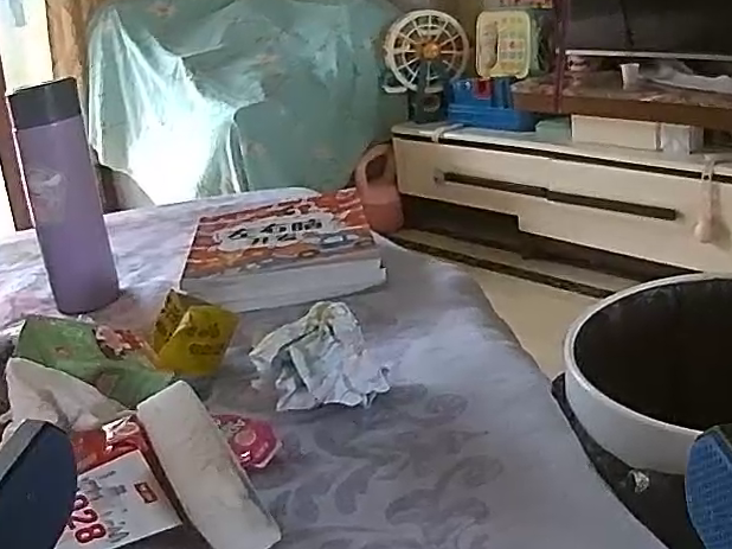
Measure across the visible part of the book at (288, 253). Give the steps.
True span ~ 15.7 cm
Edges: (183, 276), (373, 235)
Span in pixels = sqrt((373 - 183)**2 + (276 - 235)**2) = 194 px
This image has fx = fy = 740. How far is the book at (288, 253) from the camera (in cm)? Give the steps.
Depth = focal length * true span / span in pixels = 740 * 15.7 / 194 = 59.9 cm
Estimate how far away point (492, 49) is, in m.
1.948
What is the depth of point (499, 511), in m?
0.301
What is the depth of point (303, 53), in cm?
209.2
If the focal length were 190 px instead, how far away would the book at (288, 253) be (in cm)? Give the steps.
Depth = focal length * true span / span in pixels = 190 * 15.7 / 194 = 15.4 cm
